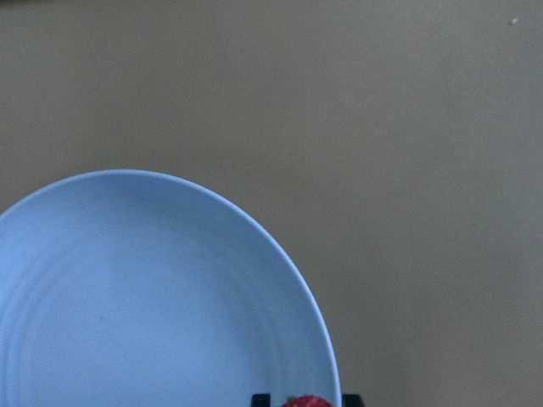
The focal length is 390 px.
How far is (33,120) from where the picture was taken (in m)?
0.252

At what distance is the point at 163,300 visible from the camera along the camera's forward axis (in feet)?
0.718

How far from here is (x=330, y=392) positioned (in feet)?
0.590

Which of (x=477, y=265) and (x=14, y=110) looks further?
(x=14, y=110)

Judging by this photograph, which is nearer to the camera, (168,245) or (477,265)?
(477,265)

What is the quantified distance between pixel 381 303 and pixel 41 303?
19.0 cm

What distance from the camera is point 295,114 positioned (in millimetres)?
224

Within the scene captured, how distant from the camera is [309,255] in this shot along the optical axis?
0.212m

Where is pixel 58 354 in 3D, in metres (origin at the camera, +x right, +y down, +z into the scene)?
(-0.122, 0.087, 0.223)

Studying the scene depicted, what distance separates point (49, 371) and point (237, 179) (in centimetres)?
15.3

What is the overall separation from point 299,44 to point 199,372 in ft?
0.633

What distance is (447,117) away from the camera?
211 mm

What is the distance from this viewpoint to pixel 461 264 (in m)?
0.200

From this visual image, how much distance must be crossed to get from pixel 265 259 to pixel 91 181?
0.335 feet

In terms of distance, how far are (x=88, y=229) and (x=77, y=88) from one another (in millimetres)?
94

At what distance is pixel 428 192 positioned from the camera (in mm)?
207

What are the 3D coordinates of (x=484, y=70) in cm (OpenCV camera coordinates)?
(11.4, -7.1, 21.0)

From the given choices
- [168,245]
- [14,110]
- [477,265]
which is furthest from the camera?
[14,110]

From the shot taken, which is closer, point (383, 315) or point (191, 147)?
point (383, 315)

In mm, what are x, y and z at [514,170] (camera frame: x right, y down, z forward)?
(125, -16, 202)

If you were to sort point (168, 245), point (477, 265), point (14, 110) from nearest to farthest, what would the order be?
point (477, 265), point (168, 245), point (14, 110)

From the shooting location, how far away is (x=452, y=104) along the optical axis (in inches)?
8.31

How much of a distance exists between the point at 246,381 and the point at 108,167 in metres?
0.148
